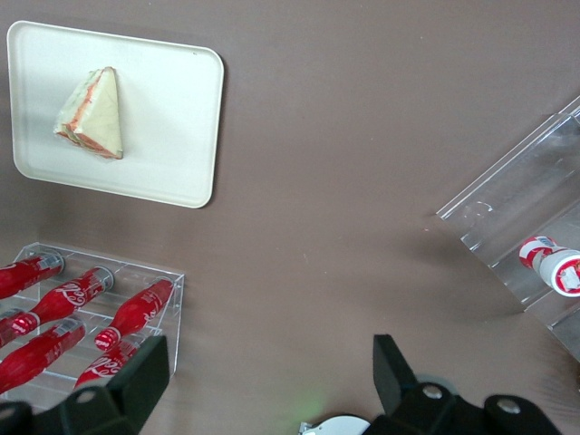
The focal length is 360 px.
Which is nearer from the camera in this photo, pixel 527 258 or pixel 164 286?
pixel 527 258

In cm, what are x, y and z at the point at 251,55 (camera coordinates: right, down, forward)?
(-6.8, -24.6, 55.8)

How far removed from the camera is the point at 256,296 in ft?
2.146

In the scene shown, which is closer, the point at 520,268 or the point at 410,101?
the point at 410,101

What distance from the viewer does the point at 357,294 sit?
637 mm

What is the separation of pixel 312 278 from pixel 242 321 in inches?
6.17

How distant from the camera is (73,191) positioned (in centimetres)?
63.9

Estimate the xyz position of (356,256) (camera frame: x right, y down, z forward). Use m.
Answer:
(0.105, 0.073, 0.620)

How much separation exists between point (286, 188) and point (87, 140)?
30.7cm

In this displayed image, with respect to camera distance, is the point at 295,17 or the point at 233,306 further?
the point at 233,306

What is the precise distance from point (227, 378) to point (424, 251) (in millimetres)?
440

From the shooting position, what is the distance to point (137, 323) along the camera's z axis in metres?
0.537

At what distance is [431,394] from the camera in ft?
0.327

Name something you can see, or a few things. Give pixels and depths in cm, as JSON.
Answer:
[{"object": "sandwich", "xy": [91, 115], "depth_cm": 52.9}, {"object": "tray", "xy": [171, 126], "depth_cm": 59.4}]

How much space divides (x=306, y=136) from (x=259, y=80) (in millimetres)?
114

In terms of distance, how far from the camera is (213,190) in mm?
615

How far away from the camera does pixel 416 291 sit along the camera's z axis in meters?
0.626

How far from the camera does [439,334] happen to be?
2.108ft
